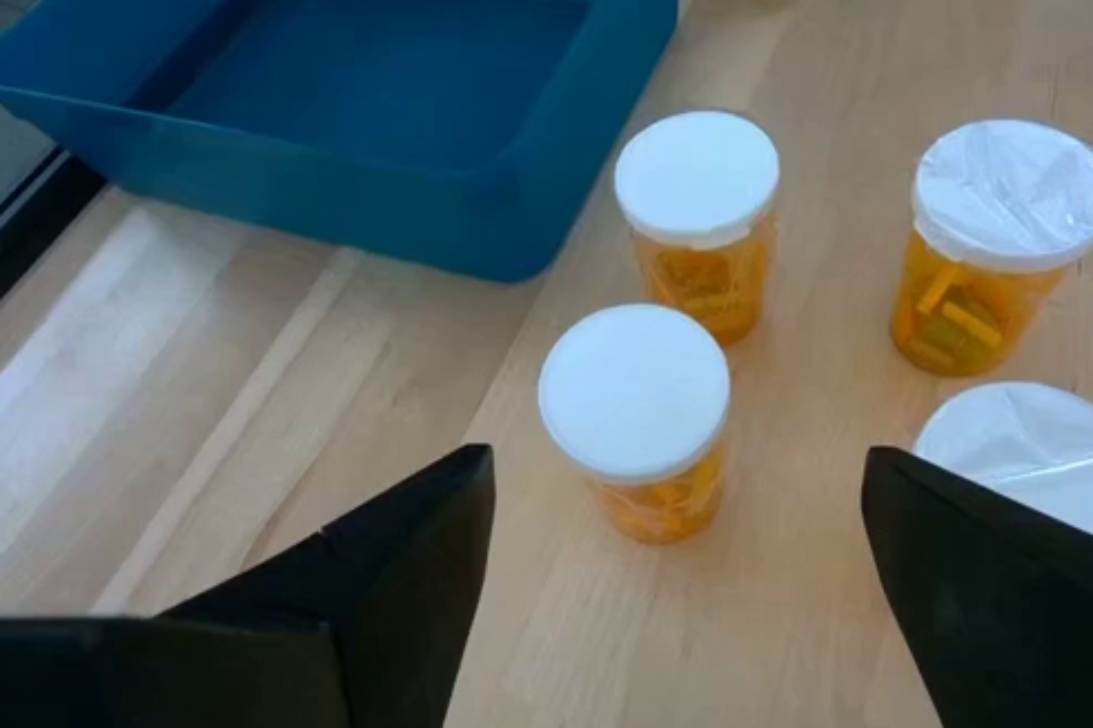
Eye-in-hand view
Input: To centre the dark blue tray located at (x=372, y=103) in the shot, which way should the camera pan, right or left?
Output: Left.
Input: Laying a cloth over one half of the frame, right or left, which half leaves the part of the dark blue tray located at (x=372, y=103) uncovered?
Output: Right.
